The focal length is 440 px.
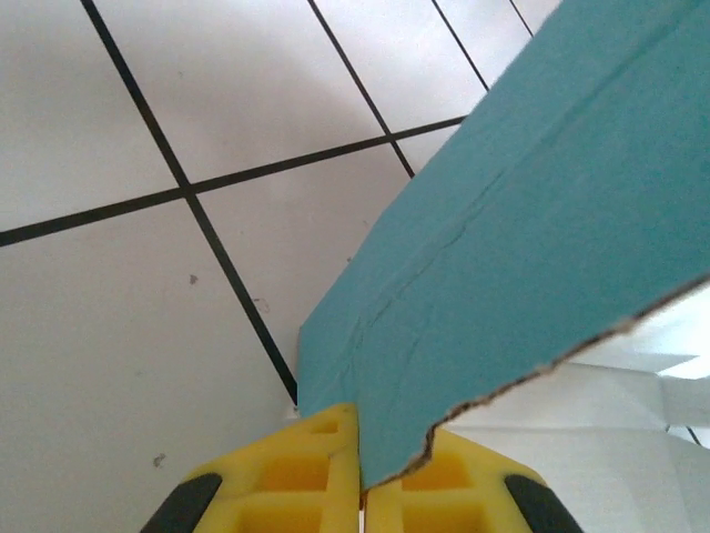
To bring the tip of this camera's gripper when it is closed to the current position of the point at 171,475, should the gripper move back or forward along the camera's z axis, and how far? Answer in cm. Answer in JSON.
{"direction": "forward", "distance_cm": 1.9}

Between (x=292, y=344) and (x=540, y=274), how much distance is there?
102 mm

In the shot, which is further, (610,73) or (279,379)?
(279,379)

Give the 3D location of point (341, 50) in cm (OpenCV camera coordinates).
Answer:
(-0.6, -10.3, 20.6)

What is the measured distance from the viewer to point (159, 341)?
12.2cm

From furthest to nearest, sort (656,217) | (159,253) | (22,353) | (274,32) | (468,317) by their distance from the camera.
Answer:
(274,32)
(159,253)
(22,353)
(468,317)
(656,217)

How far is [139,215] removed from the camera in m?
0.131

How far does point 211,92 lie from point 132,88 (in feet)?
0.088

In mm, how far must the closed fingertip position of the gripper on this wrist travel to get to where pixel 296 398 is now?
47

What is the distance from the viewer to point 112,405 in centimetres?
11.1

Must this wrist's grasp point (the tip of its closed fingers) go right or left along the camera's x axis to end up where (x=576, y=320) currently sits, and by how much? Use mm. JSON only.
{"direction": "right", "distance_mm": 23}

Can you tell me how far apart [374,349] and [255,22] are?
0.524 ft

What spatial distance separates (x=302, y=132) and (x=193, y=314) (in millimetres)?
87

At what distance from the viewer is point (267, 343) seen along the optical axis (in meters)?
0.138

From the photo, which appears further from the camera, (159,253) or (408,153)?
(408,153)

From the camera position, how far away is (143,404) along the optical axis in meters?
0.115

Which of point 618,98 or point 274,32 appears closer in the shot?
point 618,98

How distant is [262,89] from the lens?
17.3 centimetres

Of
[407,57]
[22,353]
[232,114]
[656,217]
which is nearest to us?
[656,217]

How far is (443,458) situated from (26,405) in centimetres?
9.7

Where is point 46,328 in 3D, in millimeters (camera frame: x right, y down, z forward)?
(-77, 15, 110)

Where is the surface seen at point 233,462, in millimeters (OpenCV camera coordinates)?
(-18, 30, 68)

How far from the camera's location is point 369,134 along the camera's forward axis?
0.644ft

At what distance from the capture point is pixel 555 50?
6.2 cm

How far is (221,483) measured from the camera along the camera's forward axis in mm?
62

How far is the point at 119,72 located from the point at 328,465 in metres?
0.142

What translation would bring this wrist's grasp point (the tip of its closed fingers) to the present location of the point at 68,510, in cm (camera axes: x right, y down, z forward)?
(-6.7, 2.1, 0.6)
